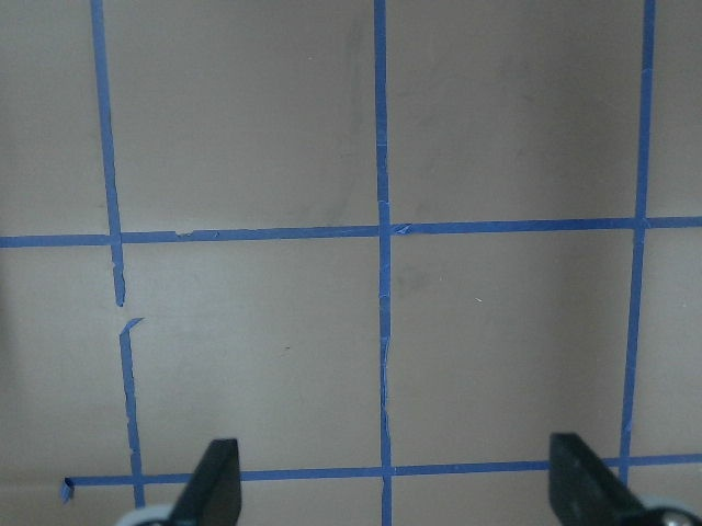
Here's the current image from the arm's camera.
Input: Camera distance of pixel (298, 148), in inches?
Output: 17.8 in
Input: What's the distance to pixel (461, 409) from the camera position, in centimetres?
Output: 49.3 cm
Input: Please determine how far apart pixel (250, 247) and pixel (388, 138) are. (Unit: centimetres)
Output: 15.8 cm
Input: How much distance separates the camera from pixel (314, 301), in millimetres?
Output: 474 mm
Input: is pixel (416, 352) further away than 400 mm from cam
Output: Yes
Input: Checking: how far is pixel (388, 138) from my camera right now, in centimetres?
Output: 45.2 cm
